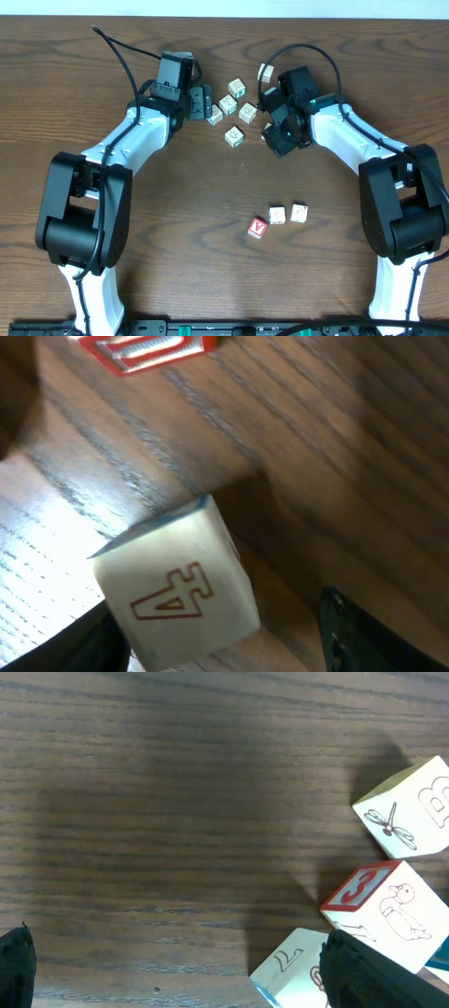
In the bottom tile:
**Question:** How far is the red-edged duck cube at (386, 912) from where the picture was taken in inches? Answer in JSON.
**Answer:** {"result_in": 5.2}

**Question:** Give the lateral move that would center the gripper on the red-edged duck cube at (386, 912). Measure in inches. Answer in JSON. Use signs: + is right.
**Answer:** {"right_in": 3.1}

